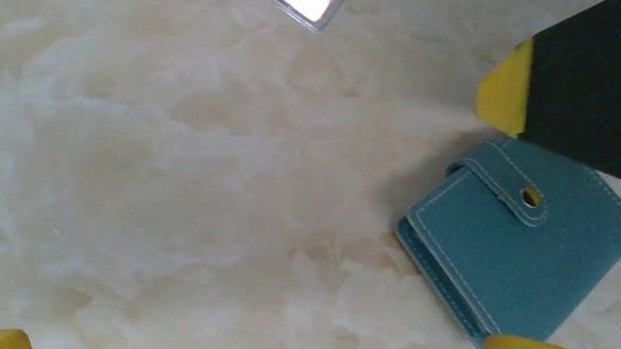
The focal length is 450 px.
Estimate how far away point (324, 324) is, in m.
0.182
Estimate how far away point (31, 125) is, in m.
0.167
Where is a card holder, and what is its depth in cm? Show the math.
Location: (514, 240)
Opposite edges: (448, 176), (580, 301)
Apparent size = sqrt((580 - 448)**2 + (301 - 176)**2) = 182 px
Physical size ~ 7.8 cm
Distance from the camera = focal length * physical size / apparent size = 450 * 7.8 / 182 = 19.3 cm
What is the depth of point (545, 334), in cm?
18.2
